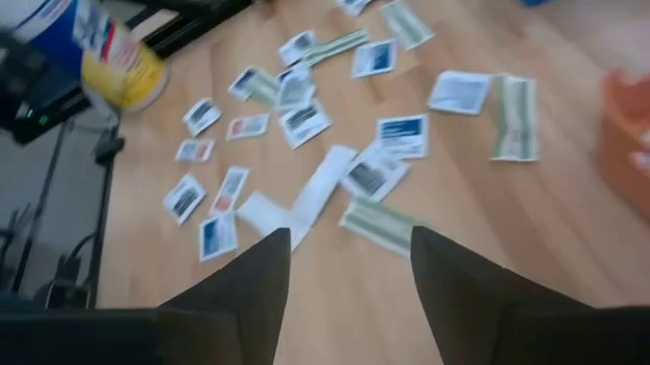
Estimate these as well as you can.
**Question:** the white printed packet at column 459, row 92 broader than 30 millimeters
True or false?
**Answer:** true

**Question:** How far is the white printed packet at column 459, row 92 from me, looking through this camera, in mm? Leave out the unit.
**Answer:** 323

